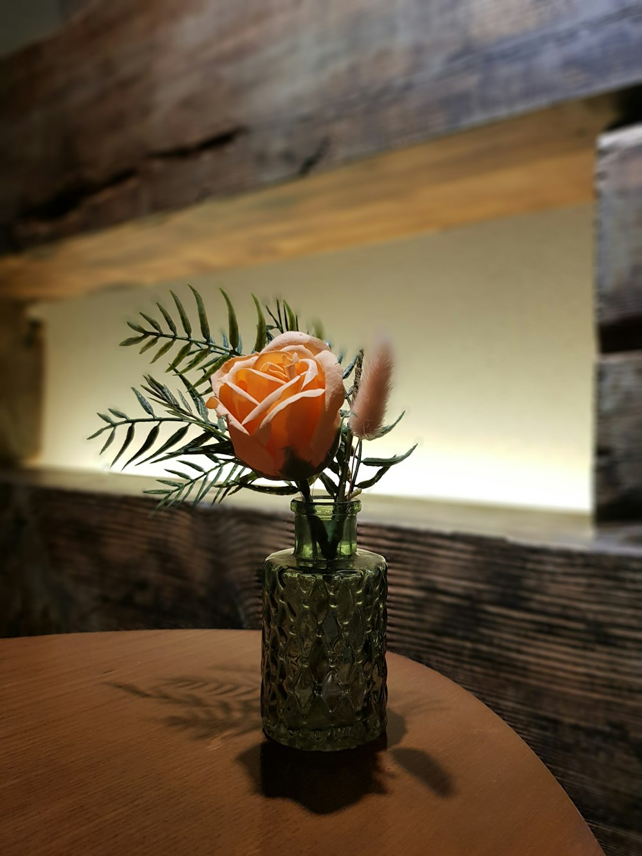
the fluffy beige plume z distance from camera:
46.8 cm
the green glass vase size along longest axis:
11.6 cm
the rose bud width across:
6.4 cm
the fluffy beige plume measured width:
1.4 cm
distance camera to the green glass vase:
48.0 cm
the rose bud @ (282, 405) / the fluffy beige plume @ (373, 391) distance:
4.5 cm
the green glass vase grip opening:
5.6 cm
